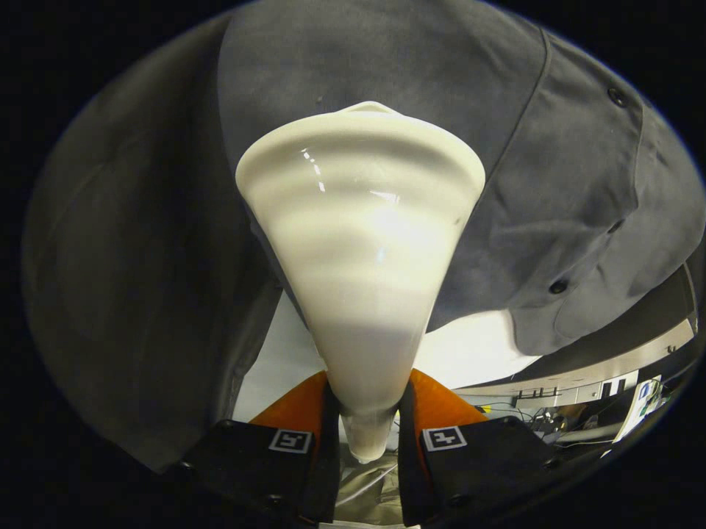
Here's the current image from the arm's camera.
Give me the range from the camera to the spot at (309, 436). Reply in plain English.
Close to 63 mm.
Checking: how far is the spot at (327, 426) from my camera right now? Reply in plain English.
The spot at (327, 426) sits about 78 mm away.
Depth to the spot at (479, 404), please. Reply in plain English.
Close to 902 mm.
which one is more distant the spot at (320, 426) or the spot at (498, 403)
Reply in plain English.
It would be the spot at (498, 403).
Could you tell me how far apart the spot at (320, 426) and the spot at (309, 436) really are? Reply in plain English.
My estimate is 14 mm.
